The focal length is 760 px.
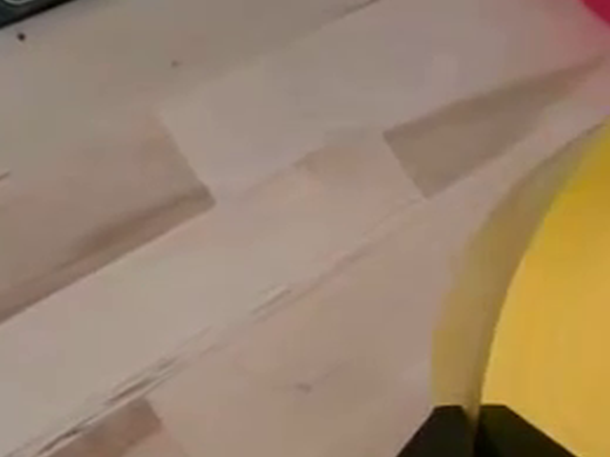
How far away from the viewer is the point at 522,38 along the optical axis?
334mm

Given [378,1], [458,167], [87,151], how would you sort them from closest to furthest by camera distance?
[87,151] < [458,167] < [378,1]

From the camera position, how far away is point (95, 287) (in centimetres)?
26.5

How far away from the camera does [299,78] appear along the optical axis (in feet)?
1.008

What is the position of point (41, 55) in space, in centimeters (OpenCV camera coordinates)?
(-9.2, -6.1, 29.4)

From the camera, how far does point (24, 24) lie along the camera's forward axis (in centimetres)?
29.7

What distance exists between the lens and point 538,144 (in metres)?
0.315

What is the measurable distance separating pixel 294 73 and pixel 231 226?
69 mm

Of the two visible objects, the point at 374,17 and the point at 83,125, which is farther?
the point at 374,17

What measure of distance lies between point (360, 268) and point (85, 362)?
0.099 m

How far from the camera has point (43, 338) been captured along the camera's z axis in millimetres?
257

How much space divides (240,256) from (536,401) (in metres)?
0.149

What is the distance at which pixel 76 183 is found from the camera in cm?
27.8

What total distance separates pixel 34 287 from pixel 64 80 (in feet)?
0.254

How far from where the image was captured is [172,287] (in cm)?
26.9

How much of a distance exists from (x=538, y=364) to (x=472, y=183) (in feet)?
0.536

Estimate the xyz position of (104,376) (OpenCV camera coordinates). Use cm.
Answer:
(-6.4, 4.9, 25.5)

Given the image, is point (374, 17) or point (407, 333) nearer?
point (407, 333)

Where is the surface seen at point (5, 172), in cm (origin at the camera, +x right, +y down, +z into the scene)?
(-9.9, -1.8, 27.6)

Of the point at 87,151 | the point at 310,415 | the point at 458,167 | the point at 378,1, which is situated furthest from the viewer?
the point at 378,1

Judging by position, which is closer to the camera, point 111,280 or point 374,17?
point 111,280

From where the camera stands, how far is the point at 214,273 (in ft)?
0.896

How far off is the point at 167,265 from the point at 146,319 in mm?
20
